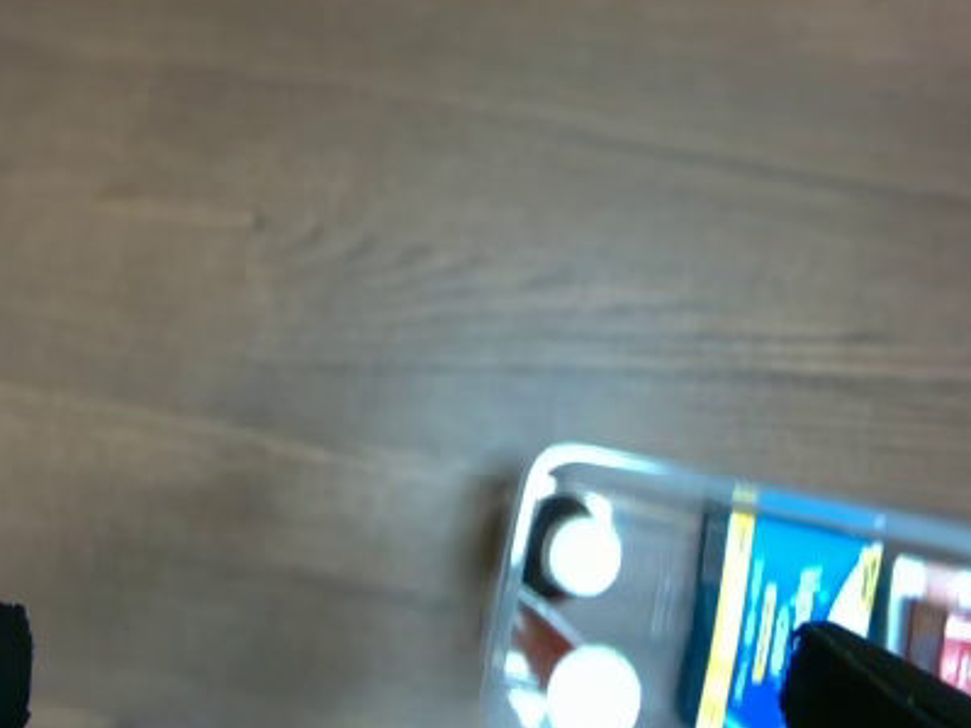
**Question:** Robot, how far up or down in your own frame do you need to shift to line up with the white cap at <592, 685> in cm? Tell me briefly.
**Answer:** Nudge it 15.9 cm down.

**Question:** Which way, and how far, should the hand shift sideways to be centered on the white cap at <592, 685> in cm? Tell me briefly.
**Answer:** Best guess: 6.9 cm to the right.

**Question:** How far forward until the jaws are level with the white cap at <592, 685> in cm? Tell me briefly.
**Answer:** Approx. 13.8 cm.

